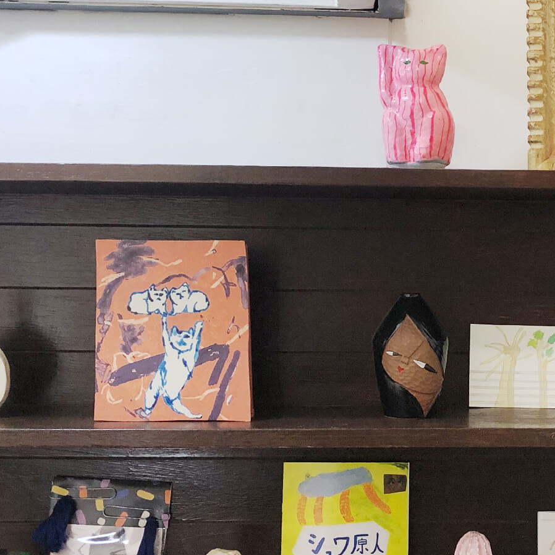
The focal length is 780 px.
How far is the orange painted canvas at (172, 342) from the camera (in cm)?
120.9
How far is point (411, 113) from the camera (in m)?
1.139
